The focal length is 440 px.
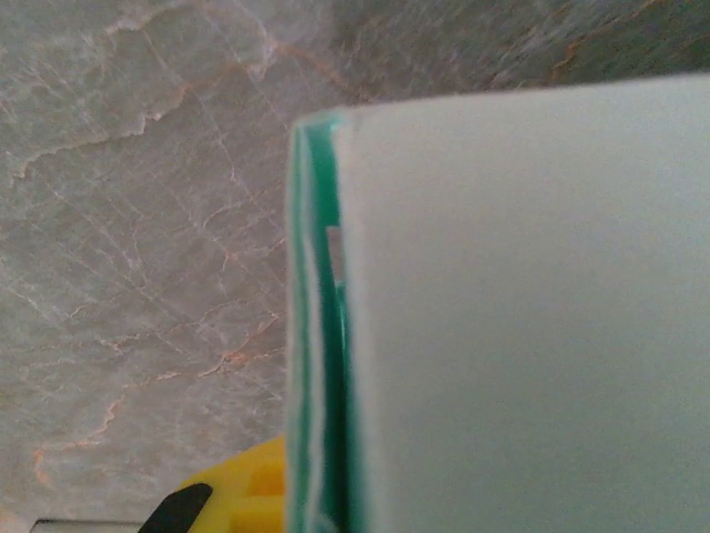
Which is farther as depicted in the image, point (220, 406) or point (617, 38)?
point (220, 406)

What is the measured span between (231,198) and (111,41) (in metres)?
0.049

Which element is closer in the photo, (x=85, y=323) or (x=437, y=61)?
(x=437, y=61)

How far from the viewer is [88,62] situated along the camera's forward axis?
0.112 meters

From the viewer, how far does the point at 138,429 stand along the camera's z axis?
247 millimetres

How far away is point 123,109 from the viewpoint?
11.9 cm

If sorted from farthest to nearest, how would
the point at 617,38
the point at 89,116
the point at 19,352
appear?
the point at 19,352, the point at 89,116, the point at 617,38

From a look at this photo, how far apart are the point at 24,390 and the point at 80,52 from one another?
0.207m

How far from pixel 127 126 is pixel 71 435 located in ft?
0.760

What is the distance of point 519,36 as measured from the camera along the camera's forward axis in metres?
0.094

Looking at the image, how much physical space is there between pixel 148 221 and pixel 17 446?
0.845 ft

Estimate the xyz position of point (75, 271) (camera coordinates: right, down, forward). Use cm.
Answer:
(-10.5, 0.2, 16.6)

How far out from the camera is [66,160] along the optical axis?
13.3 cm

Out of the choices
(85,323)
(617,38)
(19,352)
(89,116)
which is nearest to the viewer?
(617,38)

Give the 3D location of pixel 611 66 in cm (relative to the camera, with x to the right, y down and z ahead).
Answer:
(5.7, -4.4, 9.5)

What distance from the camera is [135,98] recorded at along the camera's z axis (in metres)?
0.116

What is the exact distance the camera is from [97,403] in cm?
23.4

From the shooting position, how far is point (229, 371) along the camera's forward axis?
195 mm

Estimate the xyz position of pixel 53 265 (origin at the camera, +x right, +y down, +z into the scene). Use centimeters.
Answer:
(-11.3, -0.1, 16.6)

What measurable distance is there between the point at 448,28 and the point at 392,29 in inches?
0.49

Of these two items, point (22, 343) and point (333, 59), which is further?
point (22, 343)

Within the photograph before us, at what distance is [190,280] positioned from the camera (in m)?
0.159
